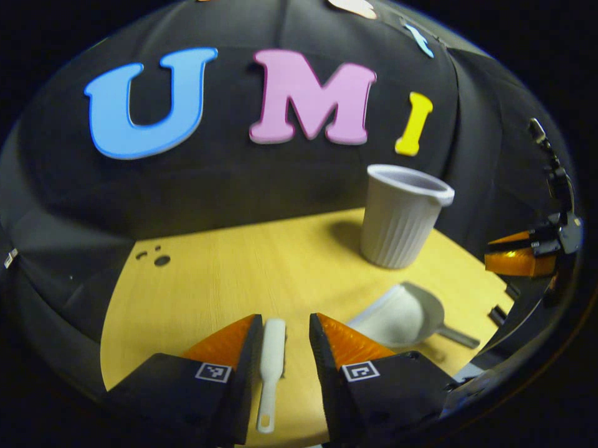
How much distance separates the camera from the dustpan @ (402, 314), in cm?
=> The camera is 32.8cm from the dustpan @ (402, 314).
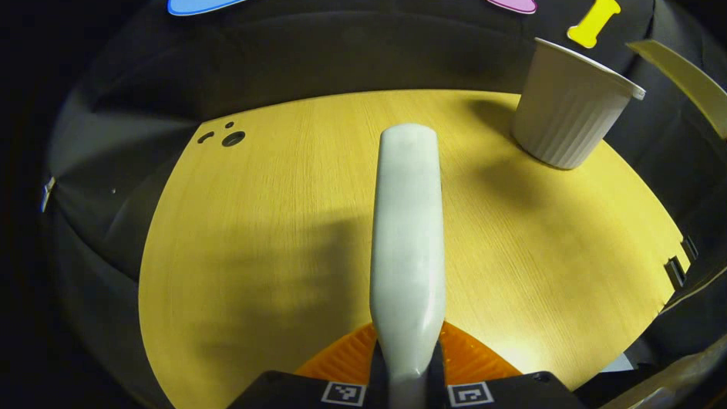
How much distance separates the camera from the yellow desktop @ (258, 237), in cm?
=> The camera is 28.7cm from the yellow desktop @ (258, 237).
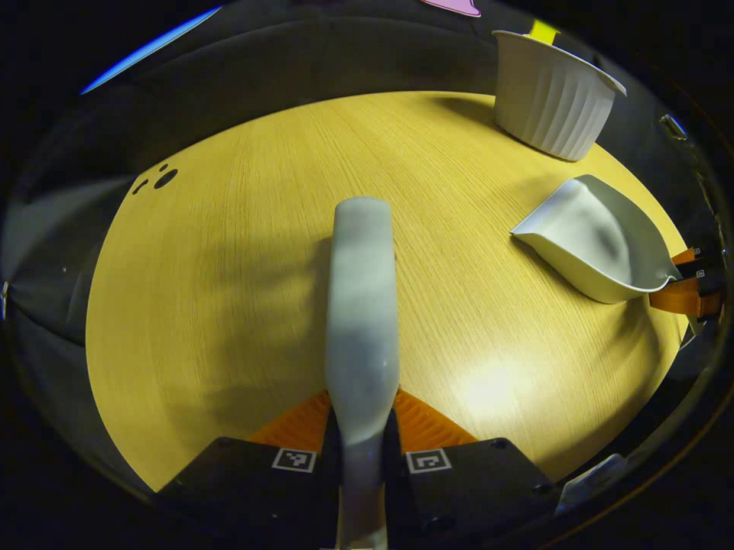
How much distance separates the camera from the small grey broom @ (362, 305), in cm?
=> The camera is 11.5cm from the small grey broom @ (362, 305).
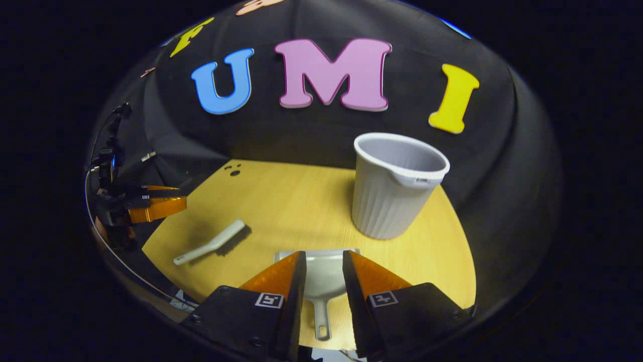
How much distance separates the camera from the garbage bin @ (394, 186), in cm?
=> The camera is 23.4cm from the garbage bin @ (394, 186).
